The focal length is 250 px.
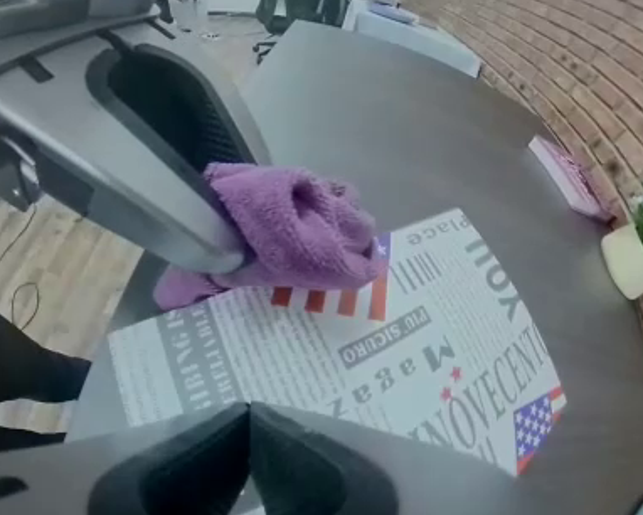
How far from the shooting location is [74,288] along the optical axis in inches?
27.90

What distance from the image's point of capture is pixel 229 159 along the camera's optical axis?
0.114m

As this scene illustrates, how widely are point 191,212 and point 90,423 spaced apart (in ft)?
0.445

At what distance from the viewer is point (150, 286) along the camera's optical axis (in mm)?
138

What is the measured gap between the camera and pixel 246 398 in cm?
9.7

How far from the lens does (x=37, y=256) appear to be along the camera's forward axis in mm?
705

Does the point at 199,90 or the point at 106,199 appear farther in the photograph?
the point at 199,90

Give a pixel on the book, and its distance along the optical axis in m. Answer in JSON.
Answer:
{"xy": [436, 345], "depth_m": 0.137}

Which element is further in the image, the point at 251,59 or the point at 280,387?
the point at 251,59

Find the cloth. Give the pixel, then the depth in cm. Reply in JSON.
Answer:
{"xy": [293, 228], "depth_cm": 8.8}

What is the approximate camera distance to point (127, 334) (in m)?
0.093

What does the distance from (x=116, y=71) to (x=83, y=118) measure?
4.1 cm

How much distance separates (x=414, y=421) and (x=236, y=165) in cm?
14.6

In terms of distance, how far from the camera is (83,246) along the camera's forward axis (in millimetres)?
804

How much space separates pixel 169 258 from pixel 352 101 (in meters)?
0.337

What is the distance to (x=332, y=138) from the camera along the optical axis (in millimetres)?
269

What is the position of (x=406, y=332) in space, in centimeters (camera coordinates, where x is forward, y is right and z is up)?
(13.6, 4.7, -3.9)

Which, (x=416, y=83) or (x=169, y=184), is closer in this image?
(x=169, y=184)

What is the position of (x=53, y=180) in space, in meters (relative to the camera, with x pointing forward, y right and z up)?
(0.060, -0.096, 0.033)
